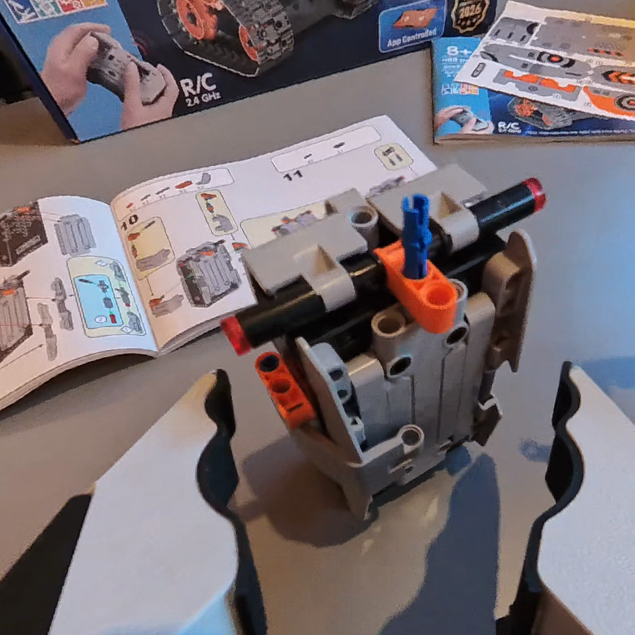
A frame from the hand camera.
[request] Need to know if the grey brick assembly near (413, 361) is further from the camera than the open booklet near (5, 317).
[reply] no
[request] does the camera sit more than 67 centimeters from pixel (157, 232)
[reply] no
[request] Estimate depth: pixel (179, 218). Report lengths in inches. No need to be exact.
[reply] Depth: 12 inches.
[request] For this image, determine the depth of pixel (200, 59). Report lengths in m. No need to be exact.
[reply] 0.37 meters.
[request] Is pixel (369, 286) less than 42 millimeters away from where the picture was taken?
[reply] no
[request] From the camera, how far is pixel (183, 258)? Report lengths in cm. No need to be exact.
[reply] Somewhere near 28 centimeters.
